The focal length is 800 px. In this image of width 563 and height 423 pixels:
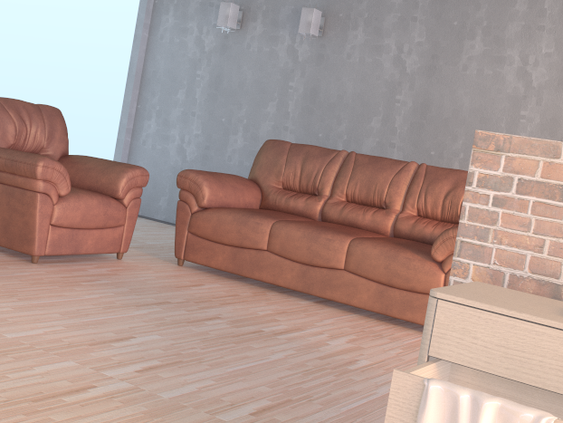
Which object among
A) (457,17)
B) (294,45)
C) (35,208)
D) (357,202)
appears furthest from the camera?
(294,45)

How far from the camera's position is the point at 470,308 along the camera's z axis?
1.95 m

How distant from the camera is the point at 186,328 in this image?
3794mm

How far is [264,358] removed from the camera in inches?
137

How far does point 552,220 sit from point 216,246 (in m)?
3.25

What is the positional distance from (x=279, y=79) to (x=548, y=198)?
504 cm

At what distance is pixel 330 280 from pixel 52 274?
1.59 meters

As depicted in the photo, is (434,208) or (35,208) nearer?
(35,208)

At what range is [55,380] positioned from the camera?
109 inches

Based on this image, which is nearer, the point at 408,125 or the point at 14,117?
the point at 14,117

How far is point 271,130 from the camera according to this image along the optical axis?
7174 mm

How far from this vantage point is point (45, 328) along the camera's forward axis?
3410 millimetres

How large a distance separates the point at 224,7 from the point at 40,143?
101 inches

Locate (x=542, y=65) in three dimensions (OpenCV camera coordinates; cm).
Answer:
(196, -110, 590)

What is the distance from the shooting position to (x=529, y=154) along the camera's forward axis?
7.65 ft

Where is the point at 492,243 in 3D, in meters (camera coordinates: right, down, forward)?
(0.63, 0.10, 2.38)

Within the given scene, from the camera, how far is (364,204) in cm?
554

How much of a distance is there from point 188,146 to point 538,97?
332cm

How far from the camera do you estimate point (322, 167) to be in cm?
573

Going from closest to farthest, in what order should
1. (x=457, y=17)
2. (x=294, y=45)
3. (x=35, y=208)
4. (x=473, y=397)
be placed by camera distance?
1. (x=473, y=397)
2. (x=35, y=208)
3. (x=457, y=17)
4. (x=294, y=45)

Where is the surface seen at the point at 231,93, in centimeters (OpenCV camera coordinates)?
(-46, -109, 742)

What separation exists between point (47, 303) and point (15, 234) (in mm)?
1080

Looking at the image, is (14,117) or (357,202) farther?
(357,202)
